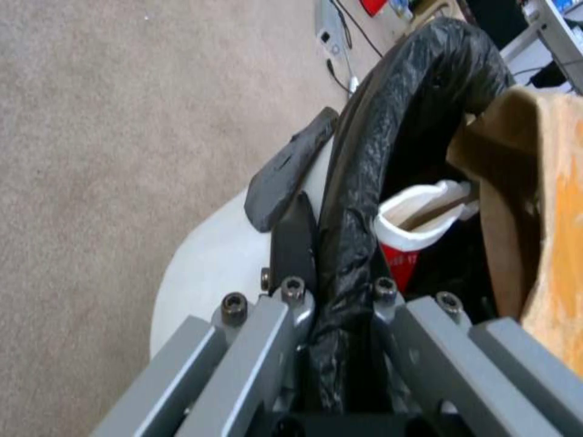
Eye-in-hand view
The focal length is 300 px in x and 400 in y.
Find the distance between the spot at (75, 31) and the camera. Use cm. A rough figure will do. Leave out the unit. 55
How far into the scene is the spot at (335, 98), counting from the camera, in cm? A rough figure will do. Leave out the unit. 120
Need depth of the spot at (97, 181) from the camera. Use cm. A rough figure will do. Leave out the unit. 48
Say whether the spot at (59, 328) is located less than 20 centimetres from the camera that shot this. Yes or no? No
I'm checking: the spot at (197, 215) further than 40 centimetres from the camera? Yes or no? Yes
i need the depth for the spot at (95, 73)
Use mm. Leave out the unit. 543
